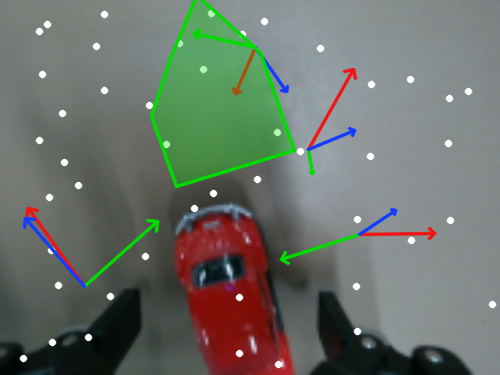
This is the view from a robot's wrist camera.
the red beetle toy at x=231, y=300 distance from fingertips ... 3.6 centimeters.
